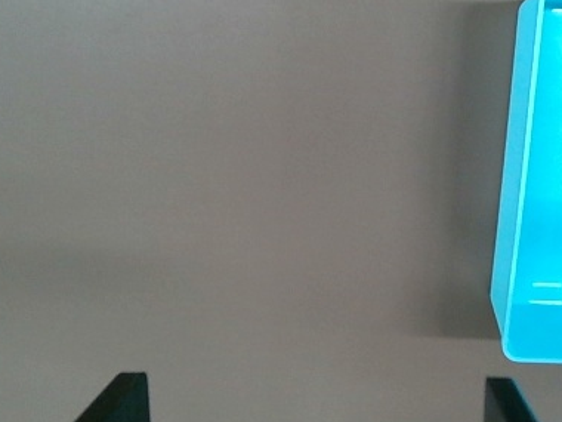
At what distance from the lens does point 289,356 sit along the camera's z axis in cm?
61.2

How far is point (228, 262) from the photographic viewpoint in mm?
598

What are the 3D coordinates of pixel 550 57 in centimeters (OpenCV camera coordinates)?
(25.2, -14.4, 50.1)

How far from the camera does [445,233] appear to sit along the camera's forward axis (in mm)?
556

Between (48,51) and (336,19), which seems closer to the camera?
(336,19)

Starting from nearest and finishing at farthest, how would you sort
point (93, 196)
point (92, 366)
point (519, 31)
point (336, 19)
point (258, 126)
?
point (519, 31)
point (336, 19)
point (258, 126)
point (93, 196)
point (92, 366)

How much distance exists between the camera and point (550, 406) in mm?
581

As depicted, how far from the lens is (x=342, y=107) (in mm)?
543

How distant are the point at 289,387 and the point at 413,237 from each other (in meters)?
0.209

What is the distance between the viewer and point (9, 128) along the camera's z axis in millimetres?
598

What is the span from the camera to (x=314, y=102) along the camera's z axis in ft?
1.793

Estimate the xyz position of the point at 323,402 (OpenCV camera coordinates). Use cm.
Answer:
(4.6, 20.3, 61.9)

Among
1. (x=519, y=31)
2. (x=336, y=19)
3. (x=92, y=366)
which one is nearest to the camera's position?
(x=519, y=31)

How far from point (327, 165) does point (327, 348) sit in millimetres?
194

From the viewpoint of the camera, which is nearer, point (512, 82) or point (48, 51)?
point (512, 82)

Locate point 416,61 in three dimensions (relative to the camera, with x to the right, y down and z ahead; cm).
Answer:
(12.7, -14.1, 52.3)

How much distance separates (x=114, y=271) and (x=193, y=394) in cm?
15.6

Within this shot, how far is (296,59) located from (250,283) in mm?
229

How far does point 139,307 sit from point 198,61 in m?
0.260

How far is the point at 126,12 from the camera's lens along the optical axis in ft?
1.818

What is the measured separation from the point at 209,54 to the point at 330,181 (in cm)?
16.8

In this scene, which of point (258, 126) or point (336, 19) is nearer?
point (336, 19)

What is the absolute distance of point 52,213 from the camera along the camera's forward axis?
2.012 ft
